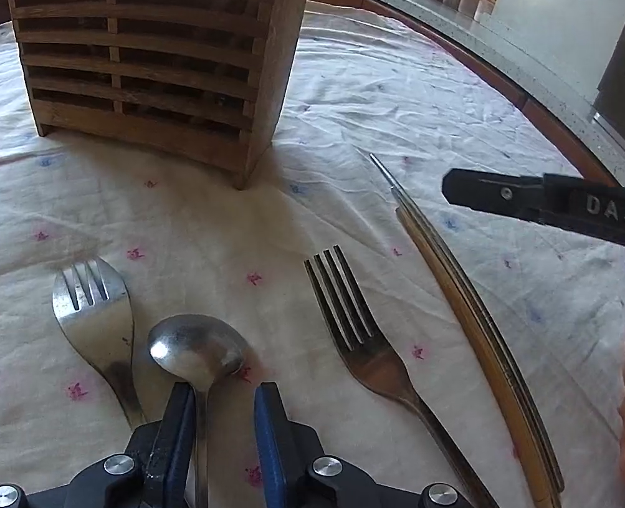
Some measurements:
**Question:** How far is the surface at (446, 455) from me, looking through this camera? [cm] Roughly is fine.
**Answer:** I'd estimate 13 centimeters.

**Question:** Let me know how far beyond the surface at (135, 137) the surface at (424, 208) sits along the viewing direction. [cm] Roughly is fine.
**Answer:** Estimated 4 centimeters.

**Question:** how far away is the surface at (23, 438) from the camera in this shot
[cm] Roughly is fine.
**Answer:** Maybe 9 centimeters.

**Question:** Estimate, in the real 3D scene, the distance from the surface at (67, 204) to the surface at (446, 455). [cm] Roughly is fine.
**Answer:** Best guess: 20 centimeters.

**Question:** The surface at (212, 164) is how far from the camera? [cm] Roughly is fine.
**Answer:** Close to 19 centimeters.

